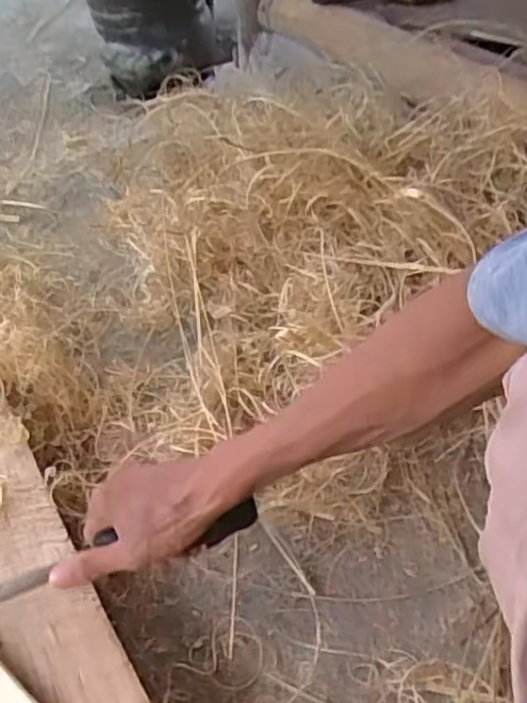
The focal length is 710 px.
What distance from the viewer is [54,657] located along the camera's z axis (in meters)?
0.509

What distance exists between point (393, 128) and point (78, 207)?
475 mm

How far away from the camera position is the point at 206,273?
89.4cm

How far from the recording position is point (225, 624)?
0.610m

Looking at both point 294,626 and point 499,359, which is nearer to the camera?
point 499,359

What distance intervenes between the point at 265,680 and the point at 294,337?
331mm

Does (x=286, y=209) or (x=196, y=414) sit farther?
(x=286, y=209)

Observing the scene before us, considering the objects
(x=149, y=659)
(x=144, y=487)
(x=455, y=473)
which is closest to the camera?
(x=144, y=487)

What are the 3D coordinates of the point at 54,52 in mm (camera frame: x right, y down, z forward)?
(-479, -682, 1665)

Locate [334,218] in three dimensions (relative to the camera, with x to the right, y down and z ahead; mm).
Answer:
(86, -159, 866)

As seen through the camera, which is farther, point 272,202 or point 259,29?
point 259,29

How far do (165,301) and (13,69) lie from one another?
1.046 metres

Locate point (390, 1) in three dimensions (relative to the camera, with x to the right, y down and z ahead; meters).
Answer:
(0.192, -0.528, 1.110)

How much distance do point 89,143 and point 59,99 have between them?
0.654 ft

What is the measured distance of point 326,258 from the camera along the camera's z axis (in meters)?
0.857

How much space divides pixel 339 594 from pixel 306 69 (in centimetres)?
86.3

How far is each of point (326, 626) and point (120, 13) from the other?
1151 millimetres

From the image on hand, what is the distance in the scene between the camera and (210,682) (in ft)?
1.883

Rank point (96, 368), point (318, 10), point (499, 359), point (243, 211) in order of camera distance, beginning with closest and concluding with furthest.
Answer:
1. point (499, 359)
2. point (96, 368)
3. point (243, 211)
4. point (318, 10)

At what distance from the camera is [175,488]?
49.6 cm

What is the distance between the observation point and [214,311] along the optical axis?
2.834ft

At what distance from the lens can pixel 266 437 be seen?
47.6 cm

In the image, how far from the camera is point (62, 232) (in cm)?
104.3
